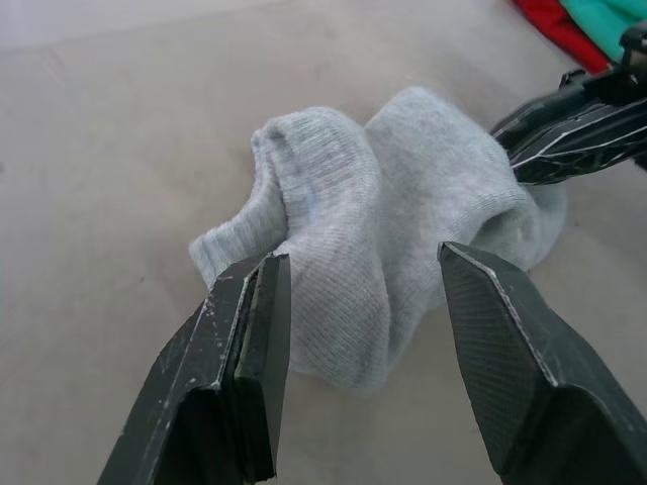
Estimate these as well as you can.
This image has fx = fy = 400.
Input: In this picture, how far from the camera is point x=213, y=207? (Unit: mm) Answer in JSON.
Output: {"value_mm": 149}
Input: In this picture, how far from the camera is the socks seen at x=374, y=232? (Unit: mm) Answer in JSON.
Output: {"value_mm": 120}
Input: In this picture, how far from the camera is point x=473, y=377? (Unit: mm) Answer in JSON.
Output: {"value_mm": 77}
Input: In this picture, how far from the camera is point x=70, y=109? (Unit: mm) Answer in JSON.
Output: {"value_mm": 150}
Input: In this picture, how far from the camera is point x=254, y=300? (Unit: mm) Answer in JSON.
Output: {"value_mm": 71}
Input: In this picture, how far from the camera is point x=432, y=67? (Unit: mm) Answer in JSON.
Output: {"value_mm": 249}
